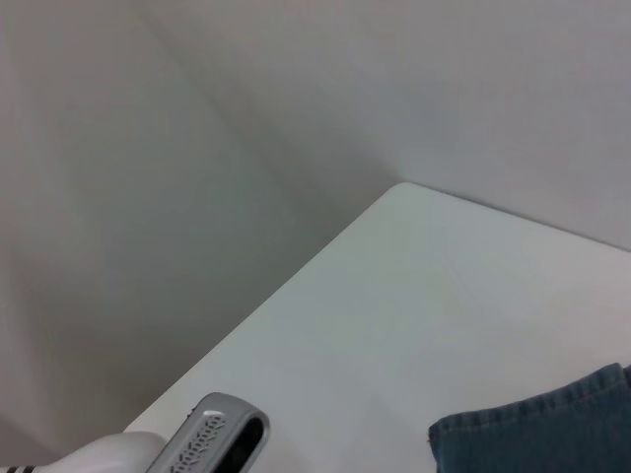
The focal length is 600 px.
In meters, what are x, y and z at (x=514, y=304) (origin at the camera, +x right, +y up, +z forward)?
(0.199, -0.070, 0.624)

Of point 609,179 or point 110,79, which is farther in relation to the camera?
point 110,79

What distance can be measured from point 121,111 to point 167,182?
0.648 ft

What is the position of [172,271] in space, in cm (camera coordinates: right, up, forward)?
(-39.1, -8.8, 155.8)

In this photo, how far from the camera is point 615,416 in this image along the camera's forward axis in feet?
1.564

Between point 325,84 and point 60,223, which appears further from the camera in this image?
point 60,223

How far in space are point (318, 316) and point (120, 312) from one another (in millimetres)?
879

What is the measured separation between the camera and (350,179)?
1122mm

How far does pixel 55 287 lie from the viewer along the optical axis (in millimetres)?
1418

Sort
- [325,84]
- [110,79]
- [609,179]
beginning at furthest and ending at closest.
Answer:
[110,79]
[325,84]
[609,179]

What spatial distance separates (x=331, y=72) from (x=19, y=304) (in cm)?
98.5

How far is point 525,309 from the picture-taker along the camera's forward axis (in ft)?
2.001

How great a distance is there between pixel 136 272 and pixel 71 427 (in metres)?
0.437

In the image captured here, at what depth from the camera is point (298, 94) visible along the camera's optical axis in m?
0.993

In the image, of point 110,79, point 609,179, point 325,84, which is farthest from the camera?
point 110,79

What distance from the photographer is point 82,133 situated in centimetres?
133.7

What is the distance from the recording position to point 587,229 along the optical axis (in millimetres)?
623

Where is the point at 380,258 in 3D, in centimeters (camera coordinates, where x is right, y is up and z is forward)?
(8.0, -2.9, 82.4)

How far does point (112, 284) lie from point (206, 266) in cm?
24.1

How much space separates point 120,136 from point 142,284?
1.249ft

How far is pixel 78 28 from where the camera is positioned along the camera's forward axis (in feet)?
4.180

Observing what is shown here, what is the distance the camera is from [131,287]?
59.66 inches

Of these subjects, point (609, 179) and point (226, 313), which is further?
point (226, 313)
